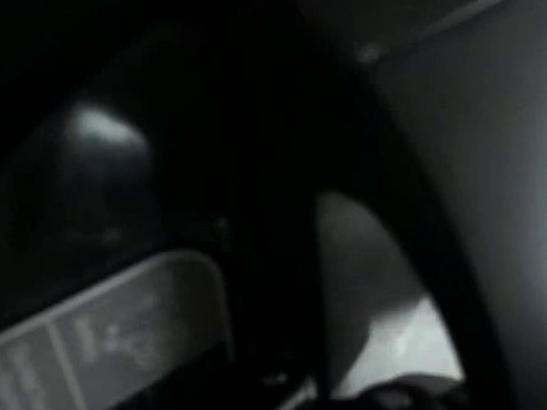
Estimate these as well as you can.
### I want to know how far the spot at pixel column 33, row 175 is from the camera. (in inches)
4.9 in

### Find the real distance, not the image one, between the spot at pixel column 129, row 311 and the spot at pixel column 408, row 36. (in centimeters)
6.0 cm

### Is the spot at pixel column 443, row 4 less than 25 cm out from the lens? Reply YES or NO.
YES

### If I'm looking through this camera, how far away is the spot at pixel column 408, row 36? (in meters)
0.109 m

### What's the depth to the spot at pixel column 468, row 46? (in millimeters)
111 mm

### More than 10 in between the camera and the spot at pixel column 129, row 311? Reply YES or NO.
NO

